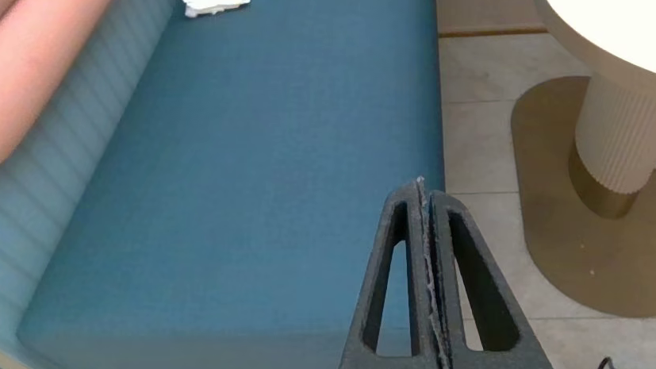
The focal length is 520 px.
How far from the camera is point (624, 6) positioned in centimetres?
36.9

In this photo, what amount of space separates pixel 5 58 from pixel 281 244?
1.206 ft

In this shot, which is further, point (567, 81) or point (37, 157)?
point (567, 81)

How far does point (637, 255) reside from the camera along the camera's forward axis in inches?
39.25

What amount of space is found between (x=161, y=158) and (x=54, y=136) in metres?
0.14

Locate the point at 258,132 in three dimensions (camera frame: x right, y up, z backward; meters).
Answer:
(-0.099, 0.074, -0.766)

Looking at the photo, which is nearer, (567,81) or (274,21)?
(274,21)

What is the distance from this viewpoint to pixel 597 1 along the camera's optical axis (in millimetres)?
377

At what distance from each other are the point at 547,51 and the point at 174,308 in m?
1.27

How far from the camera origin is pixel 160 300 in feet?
2.00

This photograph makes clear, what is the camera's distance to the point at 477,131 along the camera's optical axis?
4.268 feet

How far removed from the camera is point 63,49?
0.68 metres

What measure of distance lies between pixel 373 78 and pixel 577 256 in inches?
22.97

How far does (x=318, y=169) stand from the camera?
70.0cm

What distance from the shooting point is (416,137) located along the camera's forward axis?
708mm

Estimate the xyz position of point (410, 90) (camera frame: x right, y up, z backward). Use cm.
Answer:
(12.3, 13.8, -76.9)

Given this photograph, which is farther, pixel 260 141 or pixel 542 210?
pixel 542 210

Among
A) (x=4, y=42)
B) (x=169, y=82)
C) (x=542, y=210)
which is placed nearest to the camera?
(x=4, y=42)

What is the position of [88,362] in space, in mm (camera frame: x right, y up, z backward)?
(-306, -229, -673)

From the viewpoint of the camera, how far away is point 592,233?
1.04 meters

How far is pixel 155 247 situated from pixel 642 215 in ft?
3.19

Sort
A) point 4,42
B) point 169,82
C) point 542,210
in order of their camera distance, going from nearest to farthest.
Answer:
point 4,42 < point 169,82 < point 542,210

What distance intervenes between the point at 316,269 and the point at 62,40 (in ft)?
1.39
